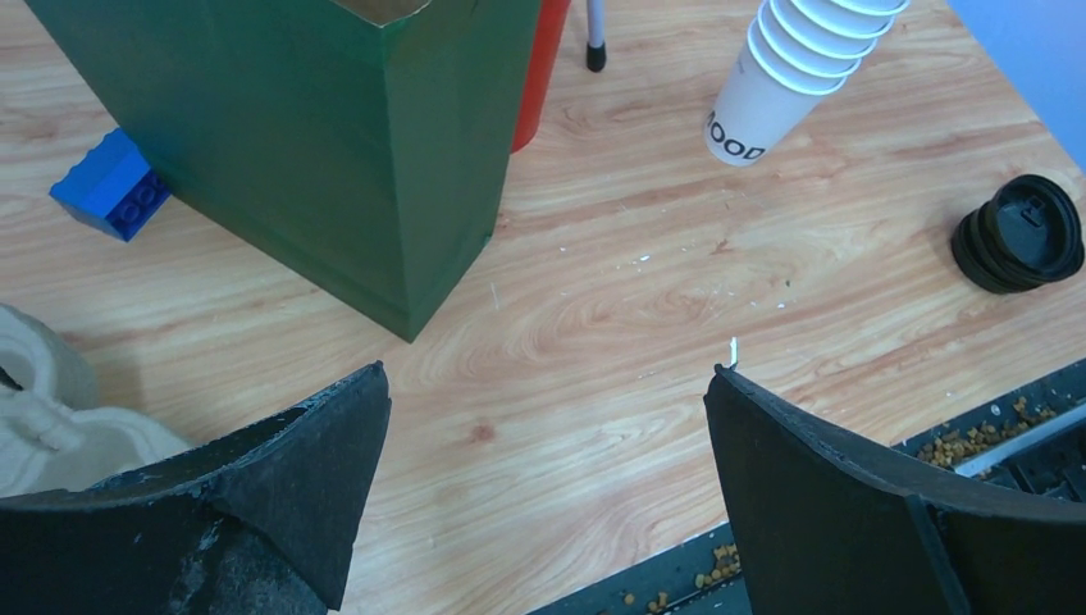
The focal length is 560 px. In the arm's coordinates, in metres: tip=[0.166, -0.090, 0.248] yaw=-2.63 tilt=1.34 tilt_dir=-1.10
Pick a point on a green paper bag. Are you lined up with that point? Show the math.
Green paper bag: at (314, 114)
Where the gripper would land if it went straight down: (479, 493)
Offset right in the image ≈ -0.085 m
Offset up in the image ≈ 0.105 m
Image right, in the arm's axes = (cos(yaw), sin(yaw)) = (cos(-2.63), sin(-2.63)) = (-0.872, -0.490)
Image up, in the arm's axes = (-sin(yaw), cos(yaw)) = (0.490, -0.872)
Move = offset right * image right + offset up * image up = -0.085 * (-0.872, -0.490) + 0.105 * (0.490, -0.872) = (0.126, -0.050) m
New position = tip + move = (0.166, -0.090) + (0.126, -0.050) = (0.292, -0.140) m
Distance to move = sqrt(0.126^2 + (-0.050)^2) = 0.136 m
Lined up (within 0.02 m)? 0.136 >= 0.02, so no
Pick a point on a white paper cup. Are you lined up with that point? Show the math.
White paper cup: at (767, 101)
Where the gripper would land if it went straight down: (479, 493)
Offset right in the image ≈ 0.211 m
Offset up in the image ≈ 0.305 m
Image right, in the arm's axes = (cos(yaw), sin(yaw)) = (cos(-2.63), sin(-2.63)) = (-0.872, -0.490)
Image up, in the arm's axes = (-sin(yaw), cos(yaw)) = (0.490, -0.872)
Move = offset right * image right + offset up * image up = 0.211 * (-0.872, -0.490) + 0.305 * (0.490, -0.872) = (-0.035, -0.369) m
New position = tip + move = (0.166, -0.090) + (-0.035, -0.369) = (0.131, -0.459) m
Distance to move = sqrt((-0.035)^2 + (-0.369)^2) = 0.371 m
Lined up (within 0.02 m)? 0.371 >= 0.02, so no
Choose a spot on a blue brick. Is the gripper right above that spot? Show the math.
Blue brick: at (110, 191)
Where the gripper would land if it went straight down: (479, 493)
Offset right in the image ≈ -0.256 m
Offset up in the image ≈ 0.175 m
Image right, in the arm's axes = (cos(yaw), sin(yaw)) = (cos(-2.63), sin(-2.63)) = (-0.872, -0.490)
Image up, in the arm's axes = (-sin(yaw), cos(yaw)) = (0.490, -0.872)
Move = offset right * image right + offset up * image up = -0.256 * (-0.872, -0.490) + 0.175 * (0.490, -0.872) = (0.309, -0.027) m
New position = tip + move = (0.166, -0.090) + (0.309, -0.027) = (0.475, -0.117) m
Distance to move = sqrt(0.309^2 + (-0.027)^2) = 0.310 m
Lined up (within 0.02 m)? 0.310 >= 0.02, so no
